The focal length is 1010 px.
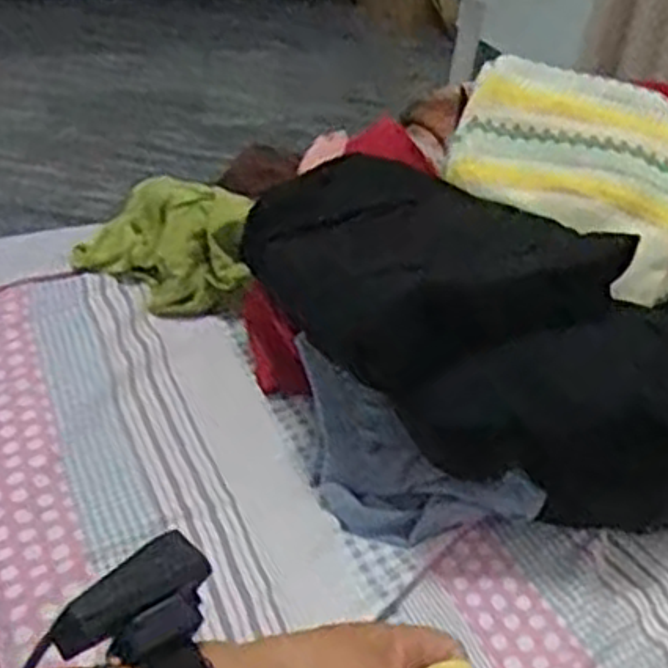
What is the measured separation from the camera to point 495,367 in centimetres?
61.4

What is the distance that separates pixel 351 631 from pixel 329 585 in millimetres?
131

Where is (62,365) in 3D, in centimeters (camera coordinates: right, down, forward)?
(-19.4, 2.2, 72.3)

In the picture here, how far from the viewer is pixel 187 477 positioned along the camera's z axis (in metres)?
0.66

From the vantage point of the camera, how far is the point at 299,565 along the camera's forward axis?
0.62m

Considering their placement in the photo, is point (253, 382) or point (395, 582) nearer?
point (395, 582)

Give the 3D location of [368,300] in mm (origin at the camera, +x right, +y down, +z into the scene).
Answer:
(23, -22, 681)

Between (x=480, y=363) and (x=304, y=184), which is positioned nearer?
(x=480, y=363)

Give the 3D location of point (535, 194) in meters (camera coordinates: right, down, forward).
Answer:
(0.153, -0.106, 0.769)

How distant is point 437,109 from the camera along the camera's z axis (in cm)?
96.2

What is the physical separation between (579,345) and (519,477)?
0.305 ft

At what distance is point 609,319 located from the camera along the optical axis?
643 mm

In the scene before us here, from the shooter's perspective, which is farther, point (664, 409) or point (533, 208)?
point (533, 208)

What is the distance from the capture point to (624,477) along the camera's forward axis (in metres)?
0.66

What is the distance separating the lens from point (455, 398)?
0.60 meters

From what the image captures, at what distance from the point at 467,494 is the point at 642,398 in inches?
5.03

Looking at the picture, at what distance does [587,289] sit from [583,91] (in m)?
0.23

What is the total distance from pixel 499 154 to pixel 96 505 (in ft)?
1.32

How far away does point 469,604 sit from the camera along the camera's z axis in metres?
0.61

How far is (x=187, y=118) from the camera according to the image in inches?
107.53

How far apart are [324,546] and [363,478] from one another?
5.4 cm
